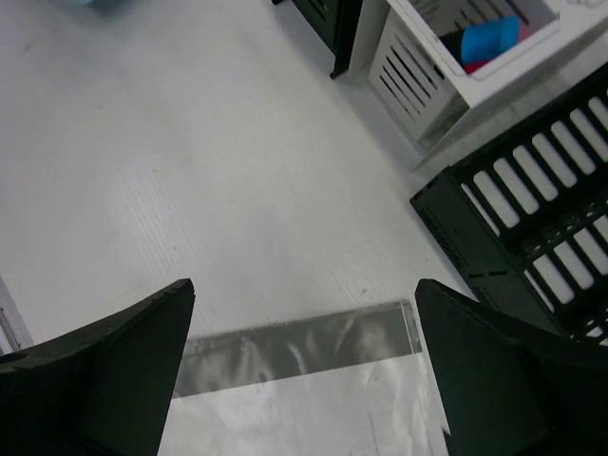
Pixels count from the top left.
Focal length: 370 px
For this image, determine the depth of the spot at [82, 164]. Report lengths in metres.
approx. 0.343 m
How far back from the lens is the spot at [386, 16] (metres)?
approx. 0.261 m
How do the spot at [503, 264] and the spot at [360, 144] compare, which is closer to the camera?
the spot at [503, 264]
